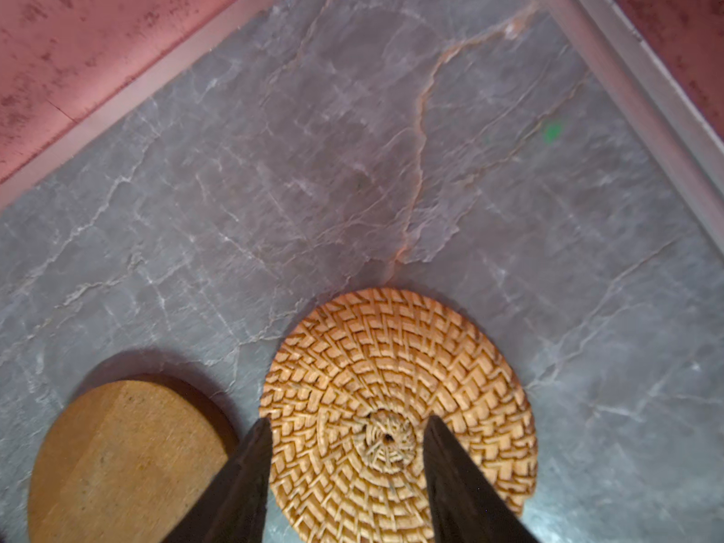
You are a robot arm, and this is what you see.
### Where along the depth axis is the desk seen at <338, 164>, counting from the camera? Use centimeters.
13.6 centimeters

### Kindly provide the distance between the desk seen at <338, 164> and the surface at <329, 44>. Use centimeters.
5.5 centimeters

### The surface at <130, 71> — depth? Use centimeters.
15.6 centimeters

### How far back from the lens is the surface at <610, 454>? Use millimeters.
121 millimeters

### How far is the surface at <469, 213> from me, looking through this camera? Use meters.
0.130 meters

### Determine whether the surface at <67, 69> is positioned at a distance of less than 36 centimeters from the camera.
Yep

